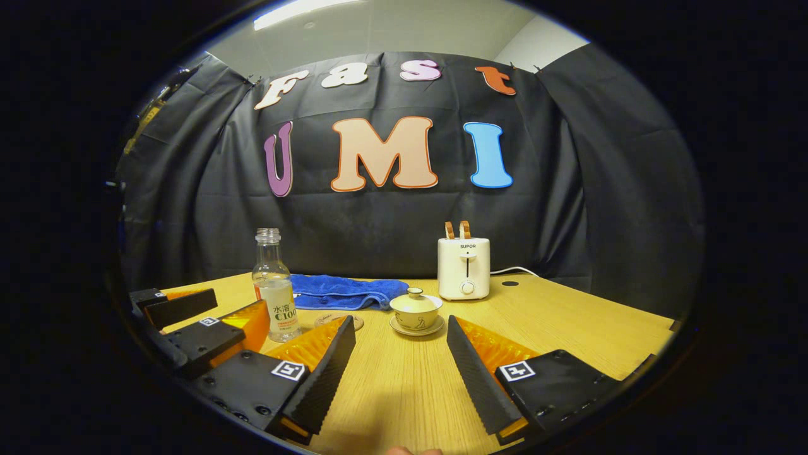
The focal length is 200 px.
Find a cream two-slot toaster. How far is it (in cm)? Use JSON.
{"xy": [464, 268], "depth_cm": 45.6}
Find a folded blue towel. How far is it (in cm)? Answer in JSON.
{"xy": [341, 294], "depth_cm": 44.2}
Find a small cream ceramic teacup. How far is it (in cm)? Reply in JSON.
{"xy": [415, 309], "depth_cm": 29.0}
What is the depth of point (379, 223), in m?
0.69
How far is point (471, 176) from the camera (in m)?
0.66
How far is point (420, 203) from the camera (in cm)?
67.8
